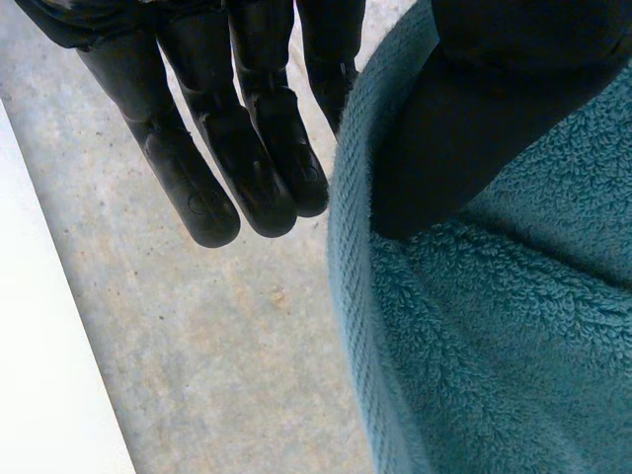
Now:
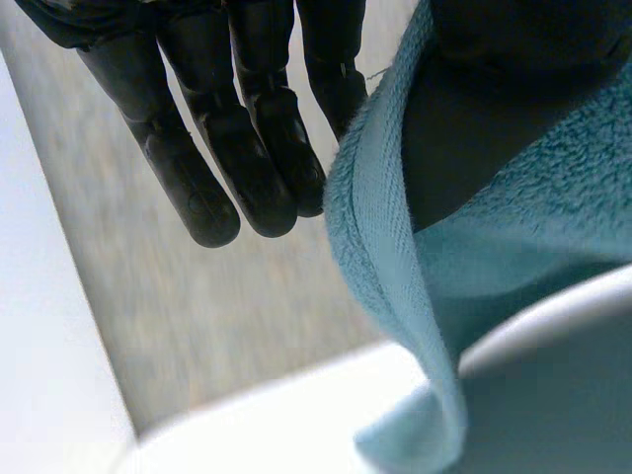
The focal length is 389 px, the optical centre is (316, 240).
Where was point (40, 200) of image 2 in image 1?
[105, 412]
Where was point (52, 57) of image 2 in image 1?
[107, 285]
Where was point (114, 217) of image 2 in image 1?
[164, 413]
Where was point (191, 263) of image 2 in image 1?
[232, 445]
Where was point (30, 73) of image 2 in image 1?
[91, 301]
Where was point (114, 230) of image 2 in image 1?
[165, 425]
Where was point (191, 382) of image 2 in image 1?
out of view
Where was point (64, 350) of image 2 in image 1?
out of view
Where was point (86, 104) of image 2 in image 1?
[135, 318]
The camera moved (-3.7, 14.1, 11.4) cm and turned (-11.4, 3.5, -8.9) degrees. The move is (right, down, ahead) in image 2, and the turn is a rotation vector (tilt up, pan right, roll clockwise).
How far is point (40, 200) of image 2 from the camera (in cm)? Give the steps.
Match in image 1: (105, 412)
Lens distortion: small
With the camera's turn undone = (105, 412) rotated by (11.4, -3.5, 8.9) degrees = (68, 296)
Shift in y = 296 − 200 = 96 px
Pixels from centre = 296 − 240 = 56 px
Depth = (focal length × move down − pixels from centre × move ahead) / shift = (389 × 14.1 − 56 × 11.4) / 96 = (5484.9 − 638.4) / 96 = 4846.5 / 96 = 50.5 cm
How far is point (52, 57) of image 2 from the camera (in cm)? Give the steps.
Match in image 1: (107, 285)
Lens distortion: small
With the camera's turn undone = (107, 285) rotated by (11.4, -3.5, 8.9) degrees = (76, 172)
Shift in y = 172 − 57 = 115 px
Pixels from centre = 172 − 240 = -68 px
Depth = (focal length × move down − pixels from centre × move ahead) / shift = (389 × 14.1 − (-68) × 11.4) / 115 = (5484.9 − (-775.2)) / 115 = 6260.1 / 115 = 54.4 cm
